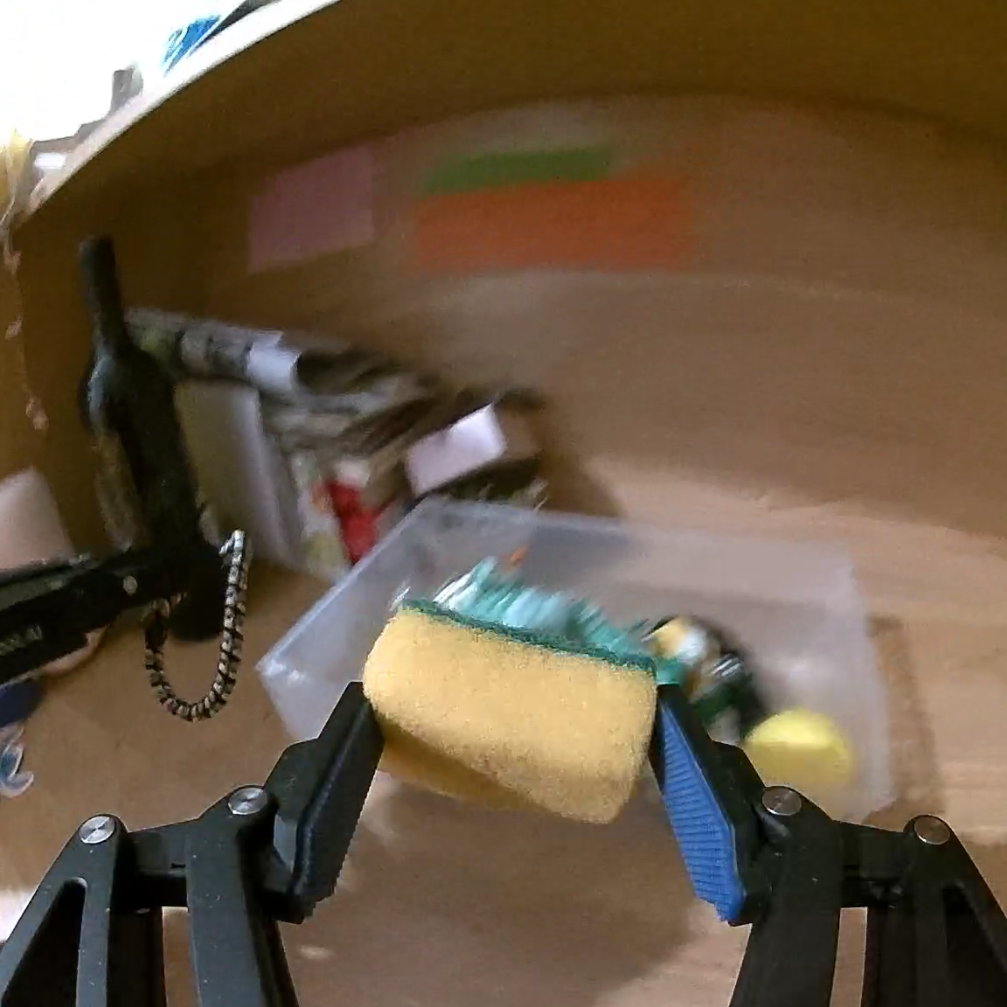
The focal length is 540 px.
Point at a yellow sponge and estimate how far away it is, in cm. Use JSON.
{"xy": [489, 717], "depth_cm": 10.3}
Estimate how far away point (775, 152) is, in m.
0.23
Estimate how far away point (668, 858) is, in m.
0.20
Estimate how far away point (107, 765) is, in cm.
24.9
